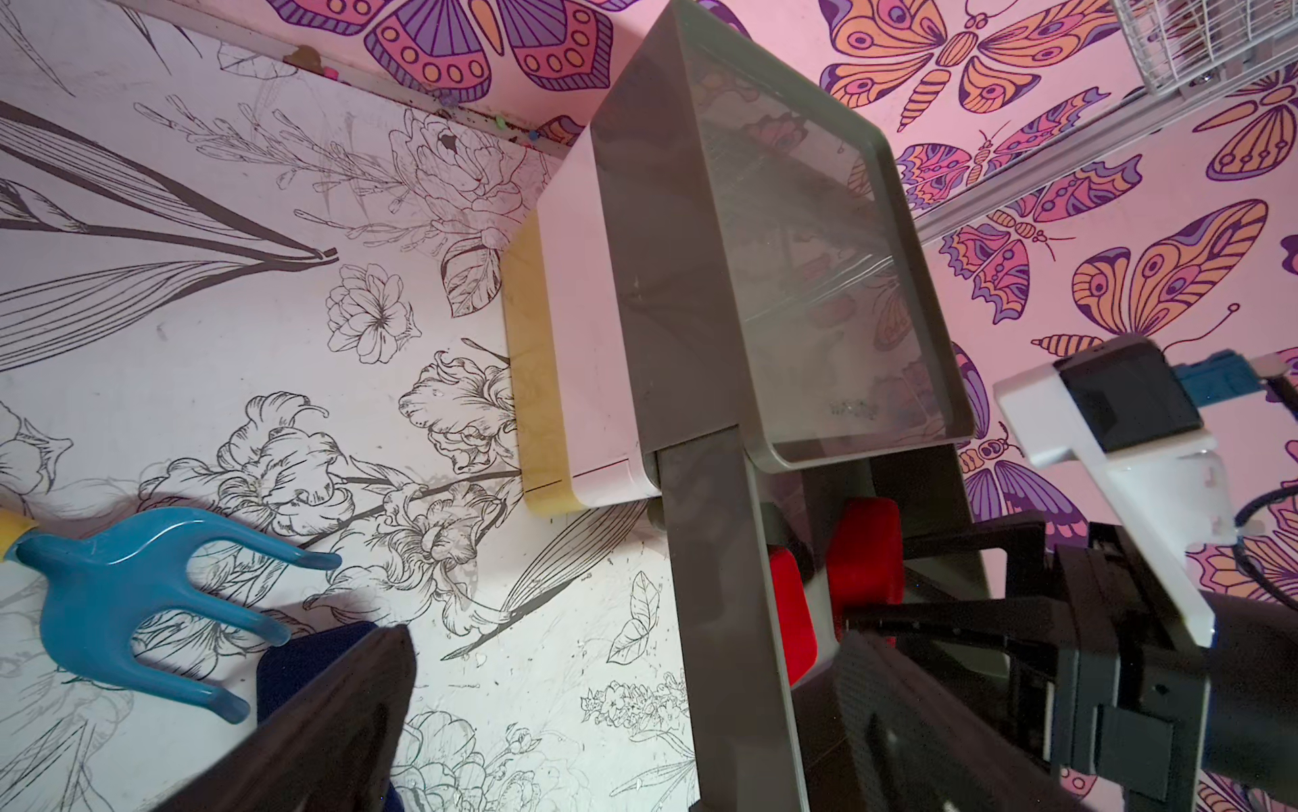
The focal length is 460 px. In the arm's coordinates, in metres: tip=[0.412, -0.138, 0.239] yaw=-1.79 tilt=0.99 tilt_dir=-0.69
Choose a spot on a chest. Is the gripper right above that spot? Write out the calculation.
Chest: pixel (605, 366)
Where the gripper would land: (410, 612)
Offset right in the image ≈ 0.053 m
Offset up in the image ≈ 0.114 m
Image right, in the arm's axes = (cos(yaw), sin(yaw)) = (cos(-1.79), sin(-1.79)) = (-0.217, -0.976)
Image up, in the arm's axes = (-sin(yaw), cos(yaw)) = (0.976, -0.217)
Move = offset right × image right + offset up × image up = 0.053 × (-0.217, -0.976) + 0.114 × (0.976, -0.217) = (0.100, -0.076) m
Goal = tip + move = (0.412, -0.138) + (0.100, -0.076) = (0.512, -0.214) m
Distance to move = √(0.100² + (-0.076)²) = 0.126 m
Lined up (within 0.02 m)? 0.126 ≥ 0.02, so no
